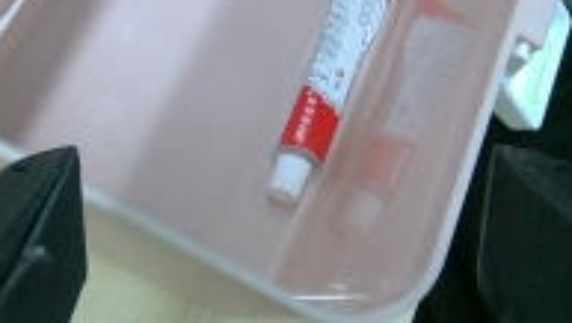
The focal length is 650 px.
In this image, the depth of pixel (205, 211) is roughly 10.6 in.
Subtracting the depth of pixel (208, 294) from that of pixel (366, 7) gives 3.2 in.
Pixel (291, 125) appears at a camera distance of 10.8 in.
Going straight from pixel (291, 125) to pixel (117, 297) covers 4.0 in.
In camera coordinates, pixel (117, 297) has a depth of 9.9 in.
Pixel (360, 1) has a depth from the camera of 11.9 in.
